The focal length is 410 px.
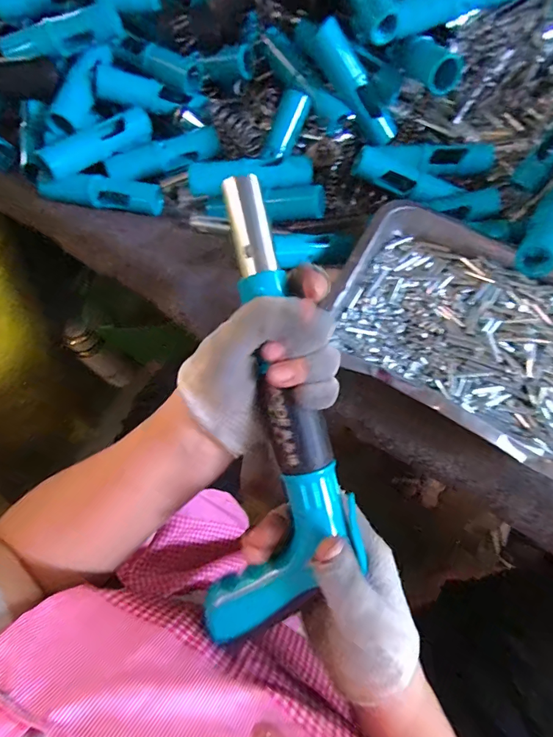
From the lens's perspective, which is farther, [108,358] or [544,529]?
[108,358]

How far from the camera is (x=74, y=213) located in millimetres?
419

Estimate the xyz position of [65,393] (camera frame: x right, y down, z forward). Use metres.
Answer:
(-0.430, 0.050, 0.824)

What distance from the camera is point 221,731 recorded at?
0.201 meters

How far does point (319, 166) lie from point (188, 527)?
0.419 m

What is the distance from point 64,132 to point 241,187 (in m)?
0.264

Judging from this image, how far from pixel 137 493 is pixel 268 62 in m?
0.431

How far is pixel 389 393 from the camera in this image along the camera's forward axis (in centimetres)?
35.6

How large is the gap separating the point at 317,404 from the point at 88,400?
0.779 metres

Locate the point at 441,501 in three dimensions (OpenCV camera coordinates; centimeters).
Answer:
(14.5, 11.7, 35.6)

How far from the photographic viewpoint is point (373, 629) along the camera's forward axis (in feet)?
0.724

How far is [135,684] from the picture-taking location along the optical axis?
207 mm

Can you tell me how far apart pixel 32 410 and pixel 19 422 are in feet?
0.098

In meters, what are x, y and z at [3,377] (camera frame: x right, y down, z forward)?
(-0.481, 0.017, 0.716)

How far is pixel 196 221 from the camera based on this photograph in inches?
15.93

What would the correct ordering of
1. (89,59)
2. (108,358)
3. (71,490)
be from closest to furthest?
(71,490), (89,59), (108,358)

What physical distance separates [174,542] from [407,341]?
325mm

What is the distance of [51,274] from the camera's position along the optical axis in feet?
2.159

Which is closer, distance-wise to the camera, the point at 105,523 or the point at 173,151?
the point at 105,523

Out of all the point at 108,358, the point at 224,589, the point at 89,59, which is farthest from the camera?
the point at 108,358

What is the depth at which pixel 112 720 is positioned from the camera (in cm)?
18.8

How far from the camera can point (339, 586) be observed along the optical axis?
0.697 ft

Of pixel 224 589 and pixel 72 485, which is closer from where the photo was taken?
pixel 224 589
